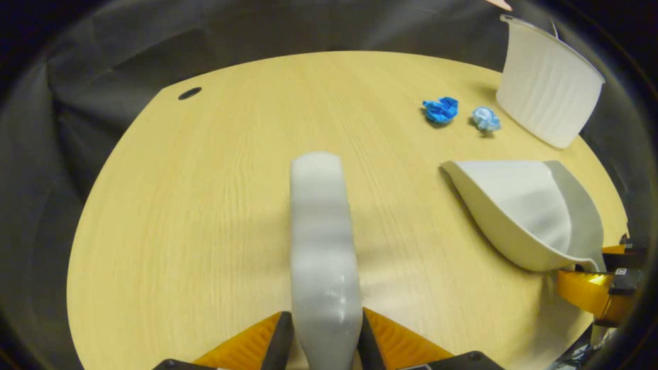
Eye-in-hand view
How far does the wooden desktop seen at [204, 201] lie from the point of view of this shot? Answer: 20 cm
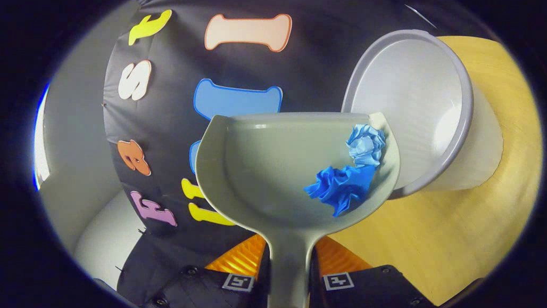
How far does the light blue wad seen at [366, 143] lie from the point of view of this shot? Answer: 15 cm
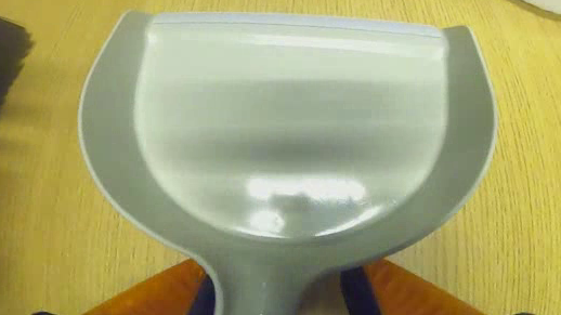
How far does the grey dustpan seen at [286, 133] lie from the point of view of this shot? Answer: 17 cm
